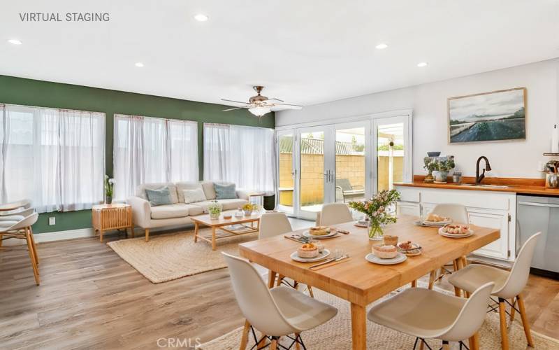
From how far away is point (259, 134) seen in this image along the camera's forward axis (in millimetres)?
7805

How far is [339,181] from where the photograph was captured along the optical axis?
6641 millimetres

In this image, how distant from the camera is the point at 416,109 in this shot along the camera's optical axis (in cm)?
534

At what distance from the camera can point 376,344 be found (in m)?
2.24

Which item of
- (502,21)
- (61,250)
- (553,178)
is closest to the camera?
(502,21)

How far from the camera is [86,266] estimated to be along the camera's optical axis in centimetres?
397

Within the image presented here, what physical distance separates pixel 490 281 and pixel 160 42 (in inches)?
146

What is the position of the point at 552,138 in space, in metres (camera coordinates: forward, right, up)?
(3.94, 3.31, 0.44)

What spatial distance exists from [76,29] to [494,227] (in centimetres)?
504

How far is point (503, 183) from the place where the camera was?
4410 millimetres

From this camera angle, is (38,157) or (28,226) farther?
(38,157)

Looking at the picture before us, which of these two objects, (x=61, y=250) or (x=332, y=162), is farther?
(x=332, y=162)

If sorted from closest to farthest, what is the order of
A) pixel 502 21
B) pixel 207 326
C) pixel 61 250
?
1. pixel 207 326
2. pixel 502 21
3. pixel 61 250

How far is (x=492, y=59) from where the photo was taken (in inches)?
159

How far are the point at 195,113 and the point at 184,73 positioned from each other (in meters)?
2.15

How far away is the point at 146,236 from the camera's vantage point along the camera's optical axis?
16.8 ft

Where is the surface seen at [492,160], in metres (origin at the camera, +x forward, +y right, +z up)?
(4.52, 2.97, 0.20)

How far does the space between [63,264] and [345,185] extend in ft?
15.8

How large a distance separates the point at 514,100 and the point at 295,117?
168 inches

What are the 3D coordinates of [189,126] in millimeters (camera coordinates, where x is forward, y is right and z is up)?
(6734, -1860, 1006)

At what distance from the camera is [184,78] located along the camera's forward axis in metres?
5.02

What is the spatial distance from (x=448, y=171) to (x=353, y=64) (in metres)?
2.14

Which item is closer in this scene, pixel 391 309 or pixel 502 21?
pixel 391 309
